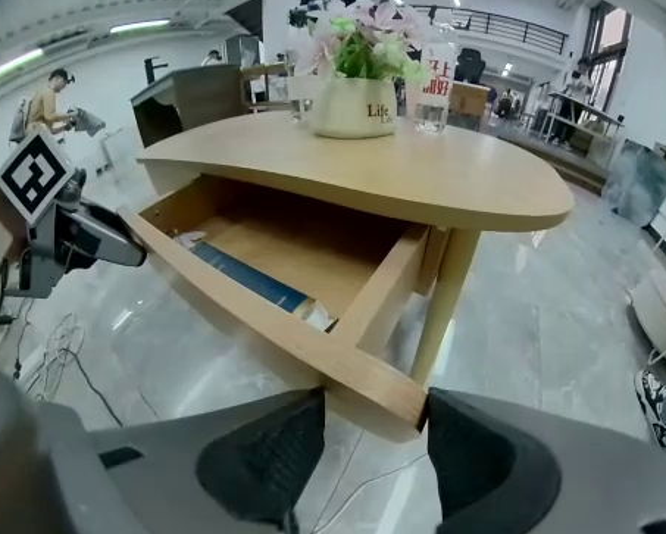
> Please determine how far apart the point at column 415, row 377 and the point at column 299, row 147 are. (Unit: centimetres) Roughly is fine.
41 cm
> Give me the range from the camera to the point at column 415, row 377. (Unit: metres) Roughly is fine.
0.37 m
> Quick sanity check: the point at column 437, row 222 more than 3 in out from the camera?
yes
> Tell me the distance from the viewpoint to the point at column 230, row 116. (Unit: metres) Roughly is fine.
1.24 m
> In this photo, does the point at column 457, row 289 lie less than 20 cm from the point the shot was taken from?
no
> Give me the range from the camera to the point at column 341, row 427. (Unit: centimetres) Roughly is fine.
40 cm
